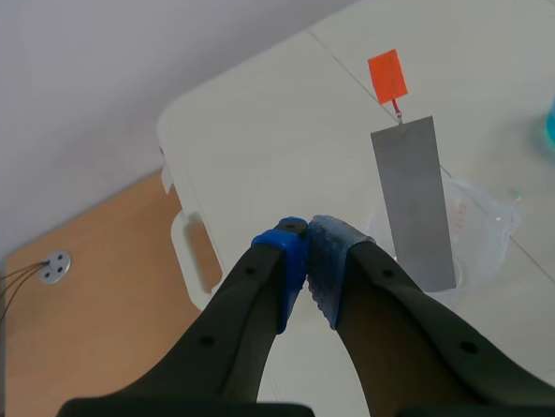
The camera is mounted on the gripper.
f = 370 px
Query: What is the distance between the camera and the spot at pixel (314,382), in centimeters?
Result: around 30.6 cm
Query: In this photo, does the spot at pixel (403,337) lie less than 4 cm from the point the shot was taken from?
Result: nope
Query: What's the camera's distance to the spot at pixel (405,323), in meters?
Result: around 0.065 m
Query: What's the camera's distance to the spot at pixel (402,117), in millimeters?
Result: around 438 mm
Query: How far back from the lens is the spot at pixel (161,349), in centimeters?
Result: around 60.4 cm
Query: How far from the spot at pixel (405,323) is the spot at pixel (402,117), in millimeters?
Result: around 413 mm
